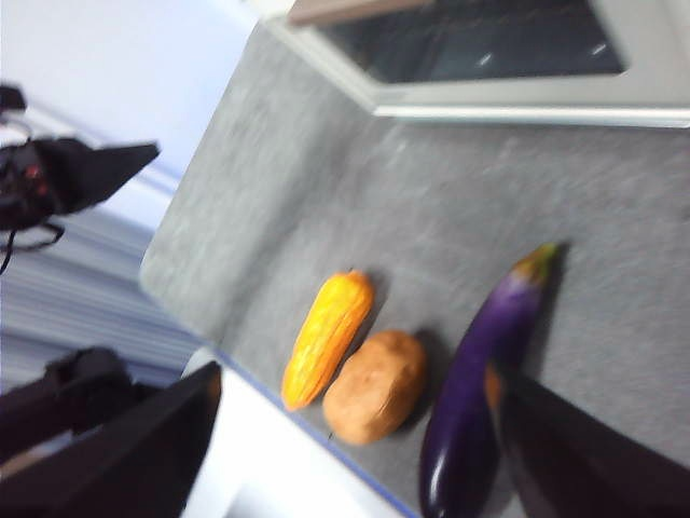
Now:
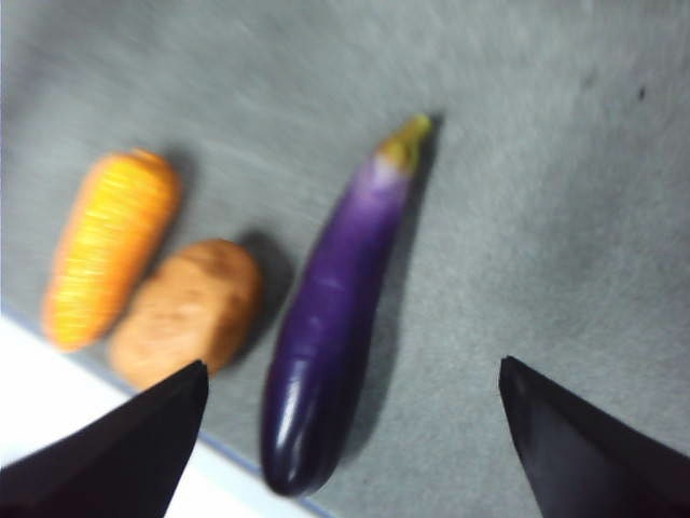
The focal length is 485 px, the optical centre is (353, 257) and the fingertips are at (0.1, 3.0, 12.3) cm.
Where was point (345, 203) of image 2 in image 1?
[487, 304]
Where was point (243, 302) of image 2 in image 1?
[411, 374]
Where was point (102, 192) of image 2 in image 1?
[326, 299]
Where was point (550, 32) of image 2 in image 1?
[651, 182]
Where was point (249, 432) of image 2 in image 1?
[413, 485]
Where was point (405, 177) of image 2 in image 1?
[535, 287]
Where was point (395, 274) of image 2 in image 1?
[532, 364]
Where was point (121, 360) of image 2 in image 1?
[331, 410]
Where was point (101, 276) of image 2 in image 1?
[320, 355]
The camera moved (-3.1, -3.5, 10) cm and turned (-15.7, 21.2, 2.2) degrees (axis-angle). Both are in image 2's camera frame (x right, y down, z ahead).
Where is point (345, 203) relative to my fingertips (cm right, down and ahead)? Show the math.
Same point in image 1: (487, 304)
Lens distortion: small
Corrected for the turn = (487, 304) rotated by (15.7, -21.2, -2.2) degrees = (303, 167)
Shift in x = 303 − 345 = -42 px
Pixels from centre = 303 − 353 = -50 px
Depth = (focal length × move right − pixels from centre × move ahead) / shift = (485 × (-3.1) − (-50) × 10) / (-42) = (-1503.5 − (-500)) / (-42) = -1003.5 / (-42) = 23.9 cm
Right of the camera = (x − centre x) × depth / focal length = (345 − 353) × 23.9 / 485 = -0.4 cm
Down from the camera = (y − centre y) × depth / focal length = (203 − 257) × 23.9 / 485 = -2.7 cm
Offset = (right, down, depth) − fingertips = (-0.4, -2.7, 23.9) − (0.1, 3.0, 12.3) = (-0.5, -5.7, 11.6) cm
Is that point where the fingertips would close? no
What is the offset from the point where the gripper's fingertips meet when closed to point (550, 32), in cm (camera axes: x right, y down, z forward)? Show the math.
Same point in image 1: (651, 182)
Lens distortion: small
Corrected for the turn = (651, 182) rotated by (15.7, -21.2, -2.2) degrees = (449, 49)
Shift in x = 449 − 550 = -101 px
Pixels from centre = 449 − 353 = 96 px
Depth = (focal length × move right − pixels from centre × move ahead) / shift = (485 × (-3.1) − 96 × 10) / (-101) = (-1503.5 − 960) / (-101) = -2463.5 / (-101) = 24.4 cm
Right of the camera ≈ 9.8 cm
Down from the camera ≈ -11.2 cm
Offset = (right, down, depth) − fingertips = (9.8, -11.2, 24.4) − (0.1, 3.0, 12.3) = (9.7, -14.2, 12.1) cm
Is that point where the fingertips would close? no
